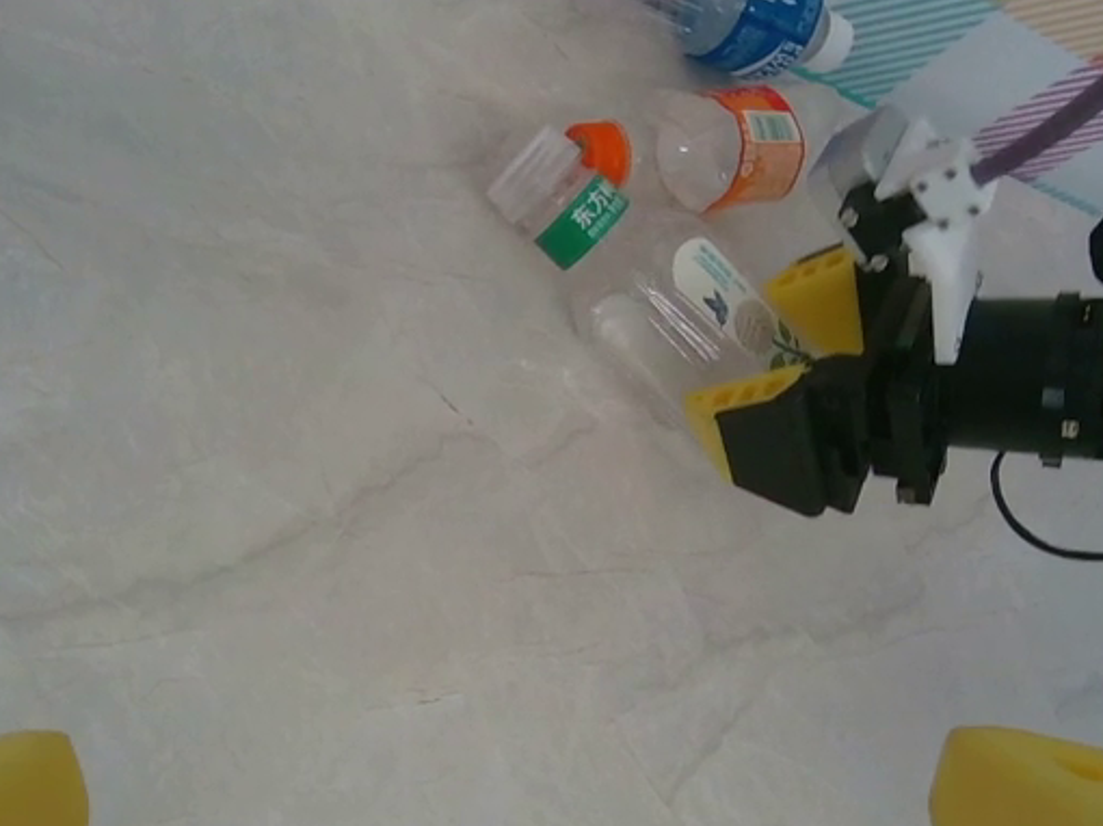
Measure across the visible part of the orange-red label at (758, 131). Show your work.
True size ≈ 5.3 cm
Edge pixels: (757, 203), (759, 88)
Apparent size = √((759 − 757)² + (203 − 88)²) = 115 px
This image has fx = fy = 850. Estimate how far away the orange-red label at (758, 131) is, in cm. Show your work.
Distance from the camera = focal length × true size / apparent size = 850 × 5.3 / 115 = 39.2 cm
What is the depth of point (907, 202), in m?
0.273
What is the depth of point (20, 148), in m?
0.290
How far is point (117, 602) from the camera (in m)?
0.268
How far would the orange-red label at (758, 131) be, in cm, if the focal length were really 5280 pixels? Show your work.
Distance from the camera = focal length × true size / apparent size = 5280 × 5.3 / 115 = 243.3 cm
